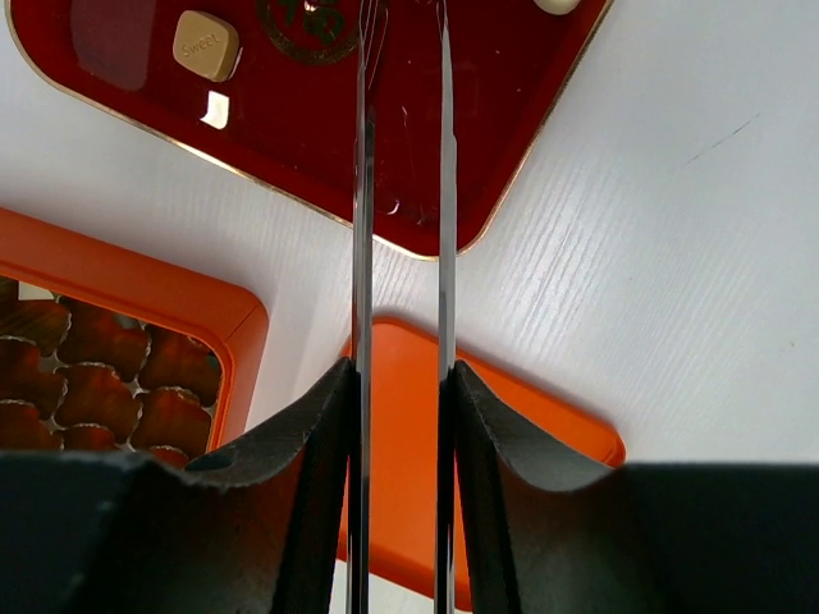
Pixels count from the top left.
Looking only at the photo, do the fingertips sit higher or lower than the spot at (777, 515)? higher
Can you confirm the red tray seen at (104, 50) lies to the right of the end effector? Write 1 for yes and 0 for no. 0
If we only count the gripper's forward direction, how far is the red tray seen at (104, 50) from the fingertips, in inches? 6.6 in
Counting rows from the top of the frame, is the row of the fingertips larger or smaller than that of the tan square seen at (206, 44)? larger
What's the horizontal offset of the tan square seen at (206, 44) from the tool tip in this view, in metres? 0.091 m to the left
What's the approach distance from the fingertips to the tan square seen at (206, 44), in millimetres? 154 mm
